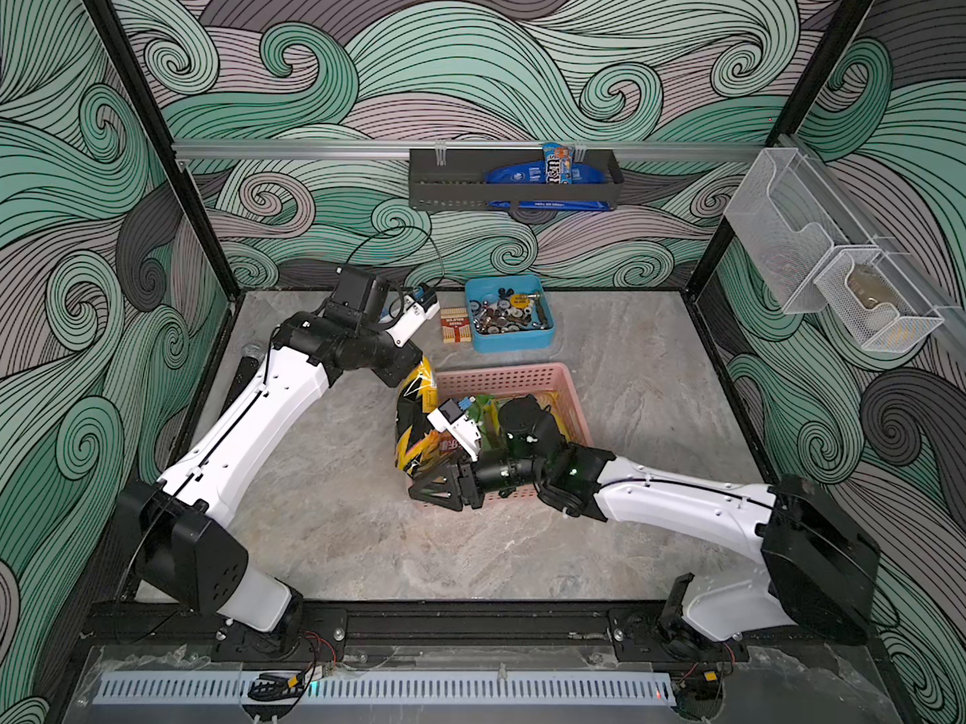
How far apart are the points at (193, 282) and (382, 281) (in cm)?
68.8
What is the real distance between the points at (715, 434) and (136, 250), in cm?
117.5
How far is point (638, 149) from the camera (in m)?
0.97
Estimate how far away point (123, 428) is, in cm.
85.8
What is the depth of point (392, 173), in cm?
103.3
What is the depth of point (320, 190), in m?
1.06
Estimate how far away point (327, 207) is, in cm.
110.2
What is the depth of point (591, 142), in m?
0.97
